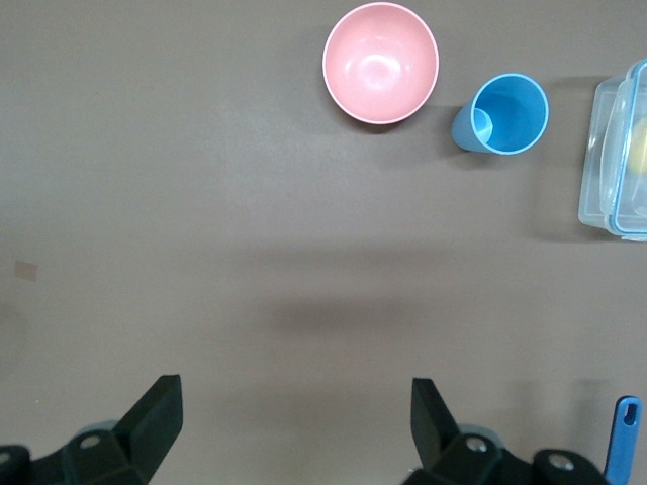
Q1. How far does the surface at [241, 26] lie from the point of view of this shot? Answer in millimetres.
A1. around 494 mm

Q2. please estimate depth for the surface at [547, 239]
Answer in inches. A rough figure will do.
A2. around 21 in

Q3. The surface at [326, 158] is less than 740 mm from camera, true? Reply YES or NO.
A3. YES

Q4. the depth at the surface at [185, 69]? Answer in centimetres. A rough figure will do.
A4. around 50 cm

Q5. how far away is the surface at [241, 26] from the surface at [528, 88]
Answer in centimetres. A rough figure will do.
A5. around 35 cm

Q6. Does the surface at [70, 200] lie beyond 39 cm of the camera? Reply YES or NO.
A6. YES

